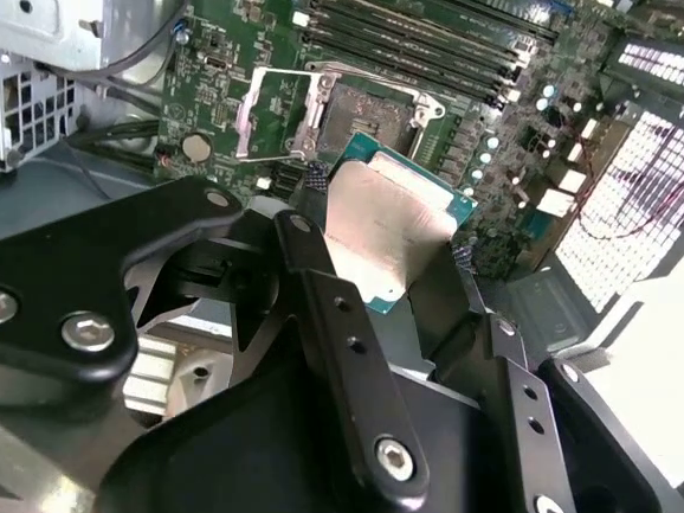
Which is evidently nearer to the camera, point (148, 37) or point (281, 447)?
point (281, 447)

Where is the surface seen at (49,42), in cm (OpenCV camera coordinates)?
(-15.0, -11.0, 24.0)

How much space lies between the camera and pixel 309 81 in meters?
0.326

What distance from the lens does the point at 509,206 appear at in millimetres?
374

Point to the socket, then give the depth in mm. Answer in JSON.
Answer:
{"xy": [369, 119], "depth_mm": 337}

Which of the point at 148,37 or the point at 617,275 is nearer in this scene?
the point at 617,275

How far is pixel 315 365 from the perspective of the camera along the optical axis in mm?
75

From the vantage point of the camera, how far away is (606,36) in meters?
0.310

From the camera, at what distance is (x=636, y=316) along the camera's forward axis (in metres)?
0.262

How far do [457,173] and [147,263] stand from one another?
30.8 centimetres

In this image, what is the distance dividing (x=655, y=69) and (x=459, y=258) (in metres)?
0.219

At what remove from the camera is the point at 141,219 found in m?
0.088

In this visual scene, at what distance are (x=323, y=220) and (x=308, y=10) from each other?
222 mm

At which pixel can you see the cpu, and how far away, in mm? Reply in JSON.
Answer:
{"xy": [382, 232], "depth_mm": 147}

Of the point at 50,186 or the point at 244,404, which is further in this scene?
the point at 50,186

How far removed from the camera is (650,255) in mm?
253

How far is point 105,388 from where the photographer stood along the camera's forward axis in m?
0.061

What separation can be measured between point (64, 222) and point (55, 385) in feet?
0.106

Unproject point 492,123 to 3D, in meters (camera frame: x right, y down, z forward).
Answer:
(0.109, -0.096, 0.340)
